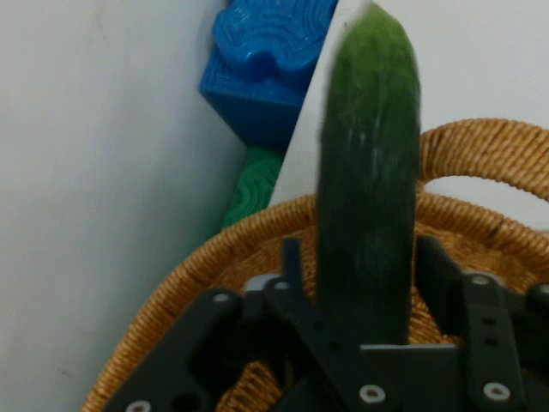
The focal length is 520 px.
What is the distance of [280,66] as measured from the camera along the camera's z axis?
0.498 m

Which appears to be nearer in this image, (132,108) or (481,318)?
(481,318)

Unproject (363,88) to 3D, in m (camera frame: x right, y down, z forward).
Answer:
(0.025, -0.034, 0.150)

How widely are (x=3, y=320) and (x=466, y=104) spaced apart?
0.381 metres

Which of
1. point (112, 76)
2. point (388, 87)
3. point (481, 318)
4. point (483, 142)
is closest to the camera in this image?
point (481, 318)

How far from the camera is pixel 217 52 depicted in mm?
569

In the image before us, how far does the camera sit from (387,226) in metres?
0.158

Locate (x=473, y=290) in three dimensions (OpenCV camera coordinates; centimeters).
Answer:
(5.3, 2.3, 13.9)

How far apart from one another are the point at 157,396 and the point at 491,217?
0.198 m

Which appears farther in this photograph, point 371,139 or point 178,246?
point 178,246

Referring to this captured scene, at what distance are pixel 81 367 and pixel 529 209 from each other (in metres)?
0.444

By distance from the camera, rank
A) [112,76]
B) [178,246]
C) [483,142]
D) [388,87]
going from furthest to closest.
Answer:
[178,246]
[112,76]
[483,142]
[388,87]

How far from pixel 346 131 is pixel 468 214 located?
129 mm

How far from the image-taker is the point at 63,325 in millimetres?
489

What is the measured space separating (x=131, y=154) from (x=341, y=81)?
389mm

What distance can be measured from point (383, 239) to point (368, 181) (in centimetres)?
1.9

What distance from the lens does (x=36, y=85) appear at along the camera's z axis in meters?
0.391

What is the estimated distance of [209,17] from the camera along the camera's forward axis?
55.9 cm

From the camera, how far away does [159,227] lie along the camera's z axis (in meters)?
0.591

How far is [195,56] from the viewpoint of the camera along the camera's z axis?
1.829 ft

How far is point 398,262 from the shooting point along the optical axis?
16.2cm

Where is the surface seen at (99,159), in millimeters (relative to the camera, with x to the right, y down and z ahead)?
(-158, -42, 470)

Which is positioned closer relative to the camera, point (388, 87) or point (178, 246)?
point (388, 87)
